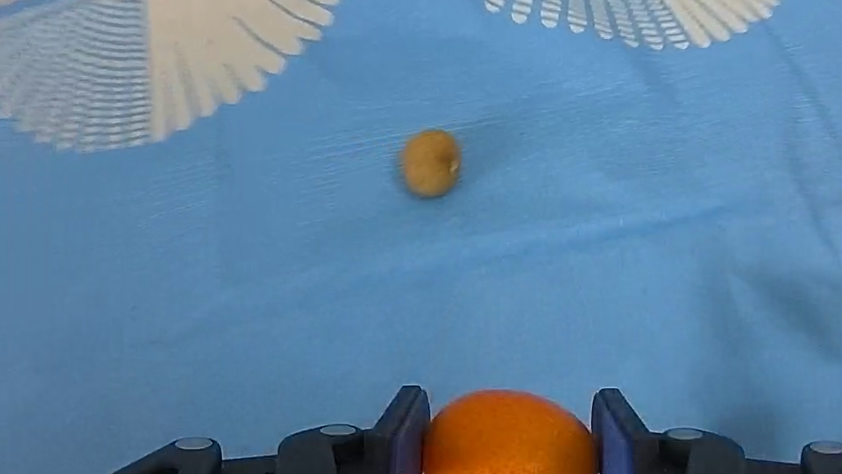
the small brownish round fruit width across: 26 millimetres
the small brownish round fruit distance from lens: 280 millimetres
